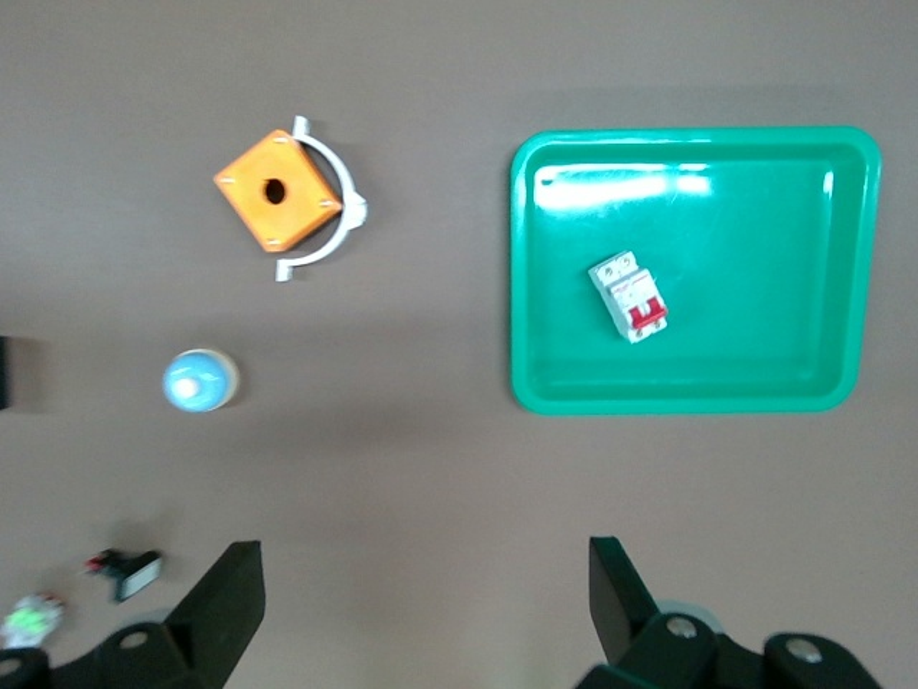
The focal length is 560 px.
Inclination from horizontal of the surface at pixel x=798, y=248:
0°
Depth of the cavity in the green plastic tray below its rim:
3 cm
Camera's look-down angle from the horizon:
80°
